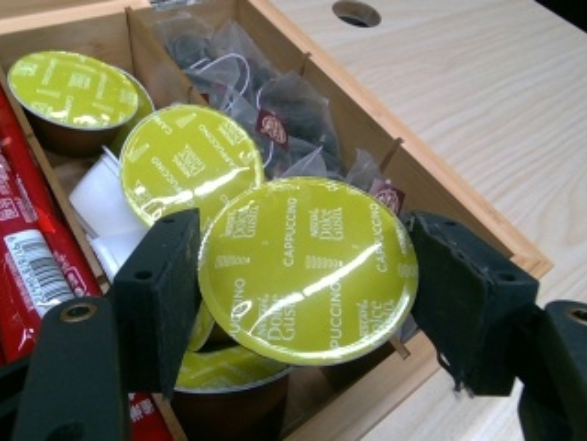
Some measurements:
Depth of the point at (461, 81) minus depth of the point at (584, 186), in centimetres?
5.0 cm
Depth of the point at (501, 45) minus depth of the point at (542, 239), in centimetres?
14.4 cm
Depth of the point at (512, 171) minus depth of the point at (375, 386), in centimetres?
18.6 cm
Estimate the camera's range to the capsule at (307, 269). Measure in centimetres.
8.1 cm
If you stretched a string from the capsule at (307, 269) straight to the point at (461, 81), how long would it be, in centimetres?
34.5 cm
How far is the point at (274, 283) from where the picture was taken, in centimetres?
7.9 cm
What distance is there between the point at (274, 283) and the point at (501, 45), in centimetres?
44.4 cm
